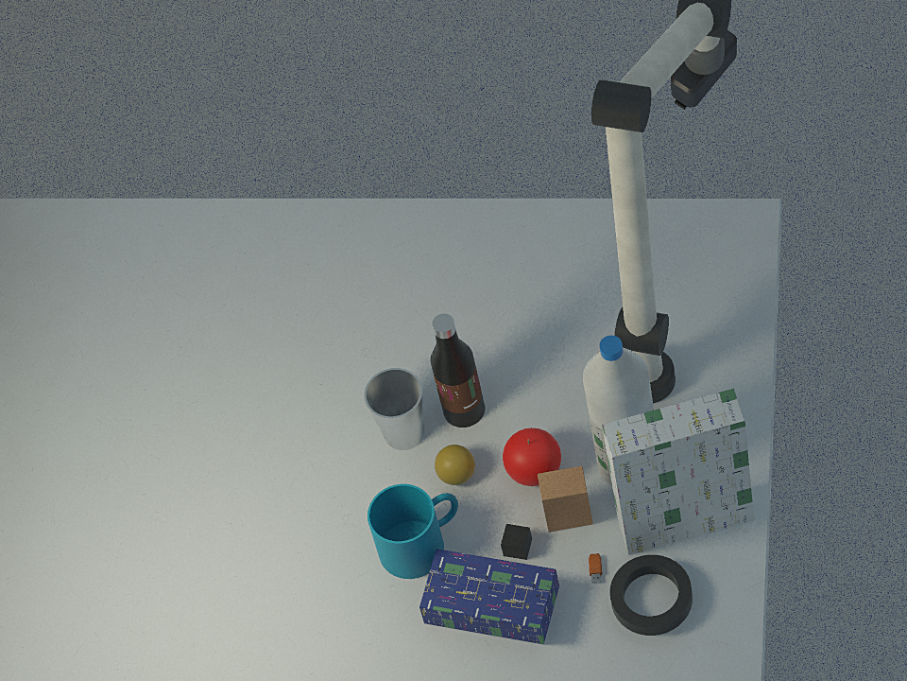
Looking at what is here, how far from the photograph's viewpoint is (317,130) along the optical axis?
225.94 inches

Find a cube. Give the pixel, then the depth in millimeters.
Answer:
[516, 541], 4221 millimeters

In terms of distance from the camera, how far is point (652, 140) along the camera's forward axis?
563.1 centimetres

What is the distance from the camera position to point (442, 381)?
14.003 feet

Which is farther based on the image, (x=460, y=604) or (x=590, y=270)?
(x=590, y=270)

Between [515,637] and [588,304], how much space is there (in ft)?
1.78

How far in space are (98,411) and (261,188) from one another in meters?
1.29

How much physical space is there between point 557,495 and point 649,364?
0.24 metres

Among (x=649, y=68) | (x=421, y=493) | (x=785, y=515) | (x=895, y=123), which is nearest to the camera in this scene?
(x=649, y=68)

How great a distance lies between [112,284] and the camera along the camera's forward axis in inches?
180.06

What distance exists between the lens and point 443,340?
4.20 m

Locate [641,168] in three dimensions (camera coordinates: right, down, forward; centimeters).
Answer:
(24.2, -22.0, 395.9)

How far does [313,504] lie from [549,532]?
33.9 centimetres

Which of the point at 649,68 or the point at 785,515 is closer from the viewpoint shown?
the point at 649,68

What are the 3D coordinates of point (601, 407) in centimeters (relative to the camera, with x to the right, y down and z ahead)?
(19.6, 8.8, 410.1)

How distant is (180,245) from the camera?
15.076ft

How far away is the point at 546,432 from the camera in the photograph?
4.27 m

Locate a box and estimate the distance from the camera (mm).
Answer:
(565,498), 4188 mm

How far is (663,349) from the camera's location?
4264 mm
